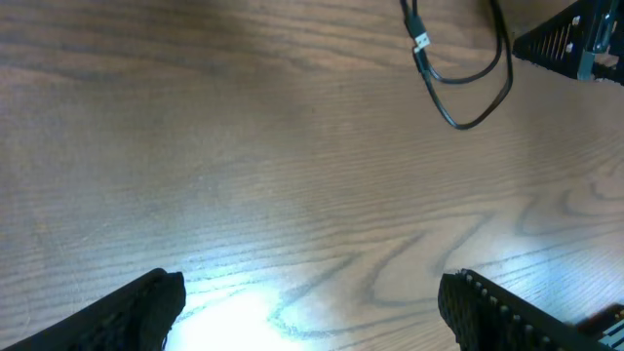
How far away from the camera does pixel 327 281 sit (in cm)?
30.1

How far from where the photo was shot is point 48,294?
0.217m

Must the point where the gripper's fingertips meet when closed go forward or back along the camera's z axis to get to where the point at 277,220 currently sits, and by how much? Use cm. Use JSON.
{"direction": "forward", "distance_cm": 18.7}

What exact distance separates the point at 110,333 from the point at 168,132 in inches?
8.18

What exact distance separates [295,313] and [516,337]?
24.9 centimetres

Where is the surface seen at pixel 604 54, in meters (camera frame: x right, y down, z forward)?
(0.256, -0.108, 0.278)

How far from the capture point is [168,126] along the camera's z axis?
0.812 ft

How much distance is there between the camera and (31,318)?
0.214 m

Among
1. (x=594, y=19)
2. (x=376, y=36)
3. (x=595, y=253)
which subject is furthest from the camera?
(x=595, y=253)

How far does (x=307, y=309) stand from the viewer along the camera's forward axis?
0.963 ft

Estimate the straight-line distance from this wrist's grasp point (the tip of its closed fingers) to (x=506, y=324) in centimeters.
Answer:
5.1

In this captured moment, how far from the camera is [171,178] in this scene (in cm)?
24.8

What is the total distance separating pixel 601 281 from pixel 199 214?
1.941ft

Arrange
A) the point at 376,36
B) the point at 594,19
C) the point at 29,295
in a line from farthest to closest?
the point at 376,36
the point at 594,19
the point at 29,295

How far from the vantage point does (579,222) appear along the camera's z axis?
460mm

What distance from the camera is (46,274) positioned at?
217mm

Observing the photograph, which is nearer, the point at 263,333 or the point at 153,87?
the point at 153,87

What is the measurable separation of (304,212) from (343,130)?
8.7cm

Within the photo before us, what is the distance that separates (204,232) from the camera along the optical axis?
10.16 inches

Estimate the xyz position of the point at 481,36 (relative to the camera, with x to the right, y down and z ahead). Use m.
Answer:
(0.202, -0.169, 0.381)

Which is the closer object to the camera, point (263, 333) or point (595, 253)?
point (263, 333)

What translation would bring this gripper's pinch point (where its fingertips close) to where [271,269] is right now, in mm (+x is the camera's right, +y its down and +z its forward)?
(-37, 49, 185)

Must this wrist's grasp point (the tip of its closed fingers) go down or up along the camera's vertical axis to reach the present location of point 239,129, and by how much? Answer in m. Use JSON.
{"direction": "up", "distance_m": 0.073}

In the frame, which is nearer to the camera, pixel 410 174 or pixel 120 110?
pixel 120 110

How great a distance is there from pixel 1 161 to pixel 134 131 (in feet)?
0.265

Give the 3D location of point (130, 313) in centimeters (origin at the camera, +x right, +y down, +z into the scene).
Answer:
(-4.2, 3.1, 7.1)

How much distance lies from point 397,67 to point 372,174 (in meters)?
0.116
